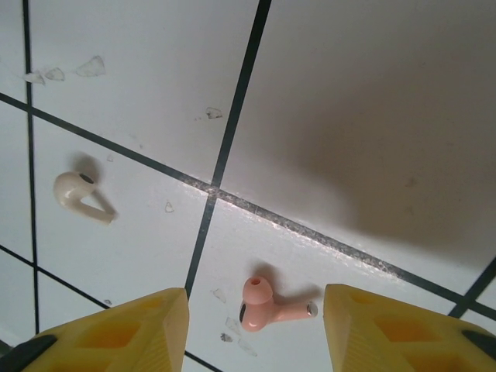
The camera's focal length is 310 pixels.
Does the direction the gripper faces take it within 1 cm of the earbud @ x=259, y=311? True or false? False
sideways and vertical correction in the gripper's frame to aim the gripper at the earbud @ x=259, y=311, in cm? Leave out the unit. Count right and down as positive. 0.3, 3.0
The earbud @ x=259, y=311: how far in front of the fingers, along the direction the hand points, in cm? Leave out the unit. 2.3
